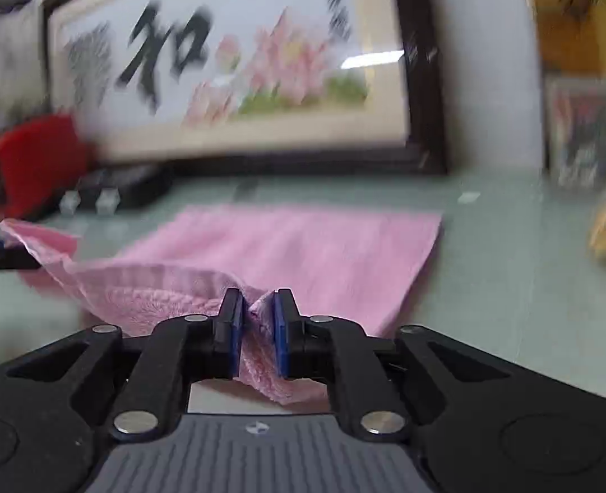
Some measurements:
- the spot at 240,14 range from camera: 54 cm
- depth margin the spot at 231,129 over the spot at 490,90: 12 cm
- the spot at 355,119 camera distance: 51 cm
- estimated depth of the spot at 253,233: 41 cm
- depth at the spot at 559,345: 22 cm
